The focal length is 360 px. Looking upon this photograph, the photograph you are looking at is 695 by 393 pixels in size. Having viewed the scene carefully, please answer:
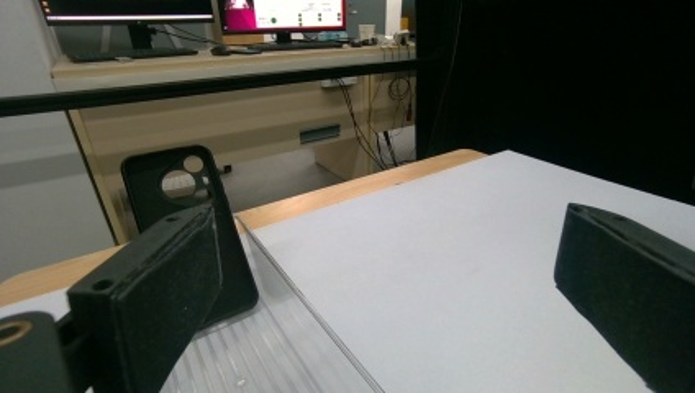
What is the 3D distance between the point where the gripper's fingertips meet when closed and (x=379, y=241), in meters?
0.326

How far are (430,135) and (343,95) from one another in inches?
17.15

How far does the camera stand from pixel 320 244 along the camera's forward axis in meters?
0.430

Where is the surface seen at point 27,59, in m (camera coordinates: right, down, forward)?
(-0.912, -0.389, 1.003)

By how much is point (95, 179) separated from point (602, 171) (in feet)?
5.408

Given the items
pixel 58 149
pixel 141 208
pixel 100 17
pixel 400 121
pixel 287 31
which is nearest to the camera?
pixel 141 208

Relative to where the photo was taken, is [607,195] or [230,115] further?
[230,115]

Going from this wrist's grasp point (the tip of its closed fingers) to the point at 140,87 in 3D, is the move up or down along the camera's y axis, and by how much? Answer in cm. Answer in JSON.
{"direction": "up", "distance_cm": 29.9}

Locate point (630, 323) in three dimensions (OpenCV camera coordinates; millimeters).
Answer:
(56, 25, 70)

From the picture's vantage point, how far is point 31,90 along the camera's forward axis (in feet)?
3.384

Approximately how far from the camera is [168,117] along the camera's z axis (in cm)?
128.8

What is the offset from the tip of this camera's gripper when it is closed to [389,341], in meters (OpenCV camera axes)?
(0.025, 0.115, 0.187)

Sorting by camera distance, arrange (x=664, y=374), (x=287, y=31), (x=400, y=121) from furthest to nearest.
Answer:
(x=400, y=121) → (x=287, y=31) → (x=664, y=374)

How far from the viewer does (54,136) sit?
1.107 meters

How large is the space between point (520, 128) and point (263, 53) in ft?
3.508

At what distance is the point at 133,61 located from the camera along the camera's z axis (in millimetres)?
1263

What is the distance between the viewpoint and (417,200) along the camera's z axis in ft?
1.726

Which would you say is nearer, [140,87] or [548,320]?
[548,320]

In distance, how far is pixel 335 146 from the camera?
2053mm

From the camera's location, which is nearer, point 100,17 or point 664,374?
point 664,374

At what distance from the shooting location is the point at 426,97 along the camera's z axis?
155.3 cm

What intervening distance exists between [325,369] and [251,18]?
1.742 m

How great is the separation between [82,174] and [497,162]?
127.8 centimetres

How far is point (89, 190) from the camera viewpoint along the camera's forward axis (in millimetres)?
1210

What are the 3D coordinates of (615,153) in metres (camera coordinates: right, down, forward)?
(0.782, -0.128, 1.033)

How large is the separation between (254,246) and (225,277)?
42 mm

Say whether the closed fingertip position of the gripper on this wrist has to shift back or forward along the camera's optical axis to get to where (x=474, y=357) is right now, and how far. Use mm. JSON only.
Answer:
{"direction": "forward", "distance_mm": 170}
